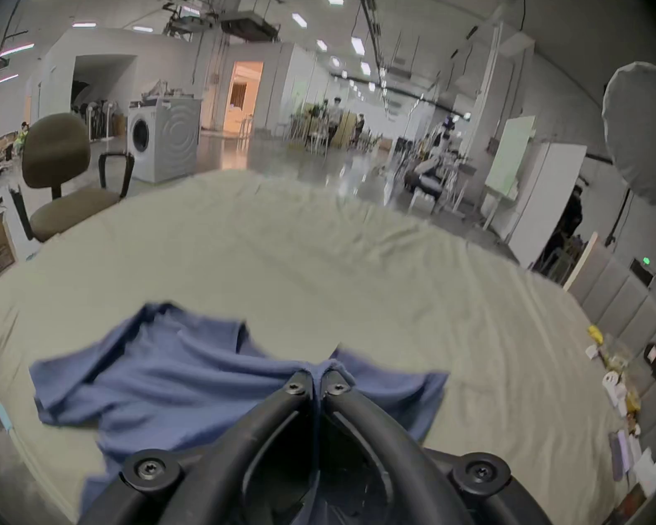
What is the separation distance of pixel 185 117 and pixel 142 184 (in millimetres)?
777

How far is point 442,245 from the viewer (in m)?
0.802

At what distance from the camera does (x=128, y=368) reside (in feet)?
0.614

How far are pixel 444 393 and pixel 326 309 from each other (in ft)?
0.788

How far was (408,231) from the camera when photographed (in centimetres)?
81.9

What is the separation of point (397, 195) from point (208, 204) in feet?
11.506

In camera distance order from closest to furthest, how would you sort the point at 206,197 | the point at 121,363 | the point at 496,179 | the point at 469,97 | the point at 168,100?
the point at 121,363 < the point at 206,197 < the point at 168,100 < the point at 496,179 < the point at 469,97

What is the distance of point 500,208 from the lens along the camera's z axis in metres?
3.470

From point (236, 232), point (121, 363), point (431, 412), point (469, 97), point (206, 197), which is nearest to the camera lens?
point (121, 363)

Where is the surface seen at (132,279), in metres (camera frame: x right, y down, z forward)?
(-0.337, 0.028, 0.318)

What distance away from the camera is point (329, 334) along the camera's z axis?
0.351 m

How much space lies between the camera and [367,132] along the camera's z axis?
6270 millimetres

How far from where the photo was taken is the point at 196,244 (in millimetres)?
448

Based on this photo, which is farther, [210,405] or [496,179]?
[496,179]

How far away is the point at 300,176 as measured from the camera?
132.81 inches

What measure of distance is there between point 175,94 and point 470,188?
560.8cm

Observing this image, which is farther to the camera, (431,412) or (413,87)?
(413,87)

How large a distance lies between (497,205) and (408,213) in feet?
7.097

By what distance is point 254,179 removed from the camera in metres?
0.909

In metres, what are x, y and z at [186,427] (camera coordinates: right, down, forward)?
(-0.132, 0.156, 0.160)

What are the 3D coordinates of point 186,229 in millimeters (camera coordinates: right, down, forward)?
(-329, -79, 485)

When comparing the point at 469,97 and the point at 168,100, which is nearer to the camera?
the point at 168,100

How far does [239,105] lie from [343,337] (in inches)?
309.50
